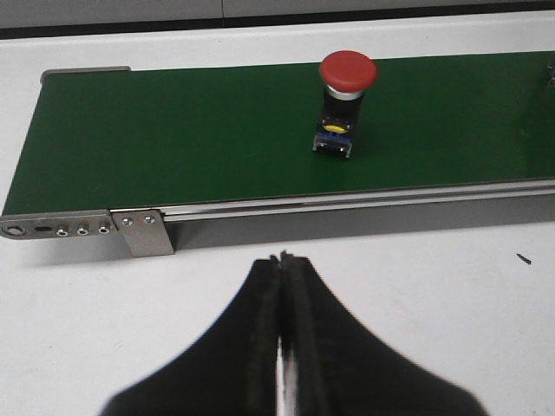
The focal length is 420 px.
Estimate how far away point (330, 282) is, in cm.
35.3
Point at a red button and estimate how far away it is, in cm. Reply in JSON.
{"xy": [348, 71], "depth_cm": 28.4}
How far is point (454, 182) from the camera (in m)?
0.325
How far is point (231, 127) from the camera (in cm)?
35.5
